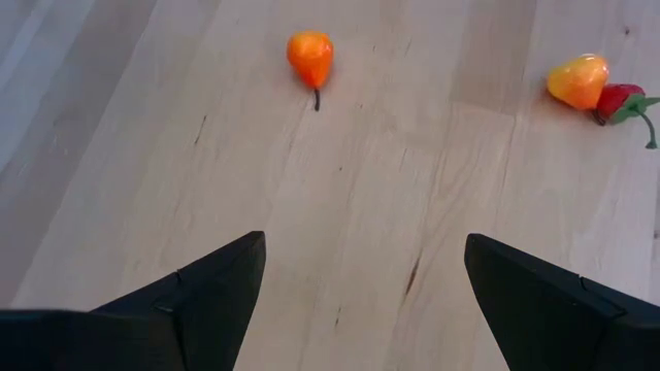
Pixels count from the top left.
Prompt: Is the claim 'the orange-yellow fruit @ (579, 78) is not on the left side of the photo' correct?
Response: Yes

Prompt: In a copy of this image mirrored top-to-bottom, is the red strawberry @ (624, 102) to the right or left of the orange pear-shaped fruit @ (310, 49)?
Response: Right

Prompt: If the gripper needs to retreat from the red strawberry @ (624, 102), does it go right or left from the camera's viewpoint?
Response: Left

